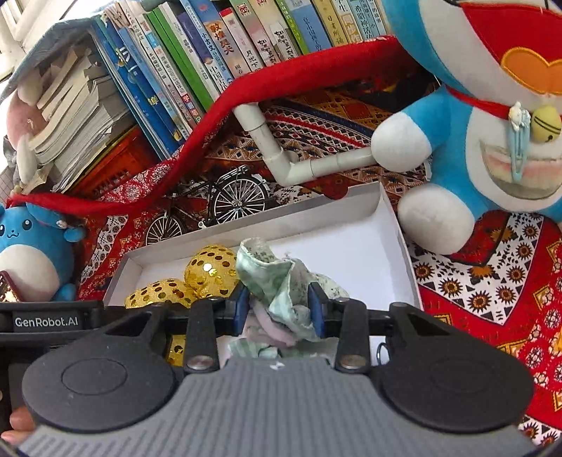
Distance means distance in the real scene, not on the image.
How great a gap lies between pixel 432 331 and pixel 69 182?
1.429 feet

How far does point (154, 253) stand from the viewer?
0.278m

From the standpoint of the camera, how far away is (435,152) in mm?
154

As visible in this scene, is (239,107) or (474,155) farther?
(239,107)

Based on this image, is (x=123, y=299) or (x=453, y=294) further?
(x=123, y=299)

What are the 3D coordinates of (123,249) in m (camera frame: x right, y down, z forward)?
(-0.245, 0.040, 0.361)

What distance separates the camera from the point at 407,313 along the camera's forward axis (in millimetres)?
80

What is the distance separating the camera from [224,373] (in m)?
0.052

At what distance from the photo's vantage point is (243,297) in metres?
0.115

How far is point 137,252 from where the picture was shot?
28.4 centimetres

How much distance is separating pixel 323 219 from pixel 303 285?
0.102 meters

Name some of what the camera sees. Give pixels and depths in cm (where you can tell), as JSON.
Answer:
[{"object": "green checked cloth", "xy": [281, 281], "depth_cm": 12.8}, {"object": "smaller blue plush", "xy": [32, 253]}]

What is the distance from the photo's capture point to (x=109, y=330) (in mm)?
66

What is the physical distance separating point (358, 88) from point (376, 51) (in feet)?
0.173

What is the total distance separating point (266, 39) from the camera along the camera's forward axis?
23.4 centimetres

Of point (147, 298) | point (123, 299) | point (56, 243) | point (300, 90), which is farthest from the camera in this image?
point (56, 243)

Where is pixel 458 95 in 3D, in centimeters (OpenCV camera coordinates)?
(11.1, -7.9, 11.8)

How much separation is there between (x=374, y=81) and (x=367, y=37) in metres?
0.074
